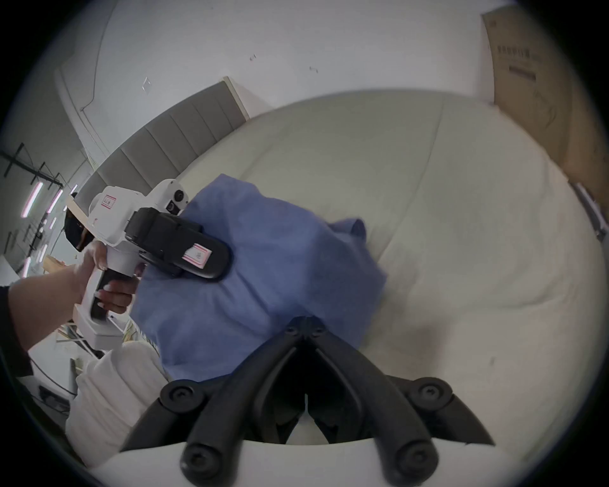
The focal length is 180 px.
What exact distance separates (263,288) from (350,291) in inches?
2.46

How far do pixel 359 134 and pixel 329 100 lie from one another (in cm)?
52.8

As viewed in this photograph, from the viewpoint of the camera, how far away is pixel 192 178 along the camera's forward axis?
528mm

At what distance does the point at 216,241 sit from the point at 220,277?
3.1cm

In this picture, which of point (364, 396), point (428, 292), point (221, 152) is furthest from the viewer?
point (221, 152)

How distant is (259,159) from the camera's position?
368mm

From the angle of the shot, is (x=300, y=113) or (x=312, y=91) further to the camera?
(x=312, y=91)

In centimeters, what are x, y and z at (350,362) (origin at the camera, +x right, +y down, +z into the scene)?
(1.9, 4.8, 6.2)

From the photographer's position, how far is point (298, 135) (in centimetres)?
39.2

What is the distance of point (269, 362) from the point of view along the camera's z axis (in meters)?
0.063

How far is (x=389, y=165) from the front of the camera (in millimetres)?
213

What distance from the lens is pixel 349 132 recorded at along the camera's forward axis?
12.39 inches

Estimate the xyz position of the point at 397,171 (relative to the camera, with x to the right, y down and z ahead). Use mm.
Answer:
(121, -94, 202)

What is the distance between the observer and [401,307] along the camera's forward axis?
4.60 inches

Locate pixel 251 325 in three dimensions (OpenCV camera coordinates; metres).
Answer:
(-0.039, 0.061, 0.123)

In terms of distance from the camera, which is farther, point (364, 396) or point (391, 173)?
point (391, 173)

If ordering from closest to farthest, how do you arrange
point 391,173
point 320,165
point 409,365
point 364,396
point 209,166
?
point 364,396 → point 409,365 → point 391,173 → point 320,165 → point 209,166

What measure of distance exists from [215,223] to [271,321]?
4.05 inches

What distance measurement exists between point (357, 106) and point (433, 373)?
63.0cm

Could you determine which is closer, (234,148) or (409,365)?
(409,365)

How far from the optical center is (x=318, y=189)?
22.9 centimetres

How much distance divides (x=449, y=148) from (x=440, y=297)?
248 millimetres

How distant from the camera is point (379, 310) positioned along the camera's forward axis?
12.2cm
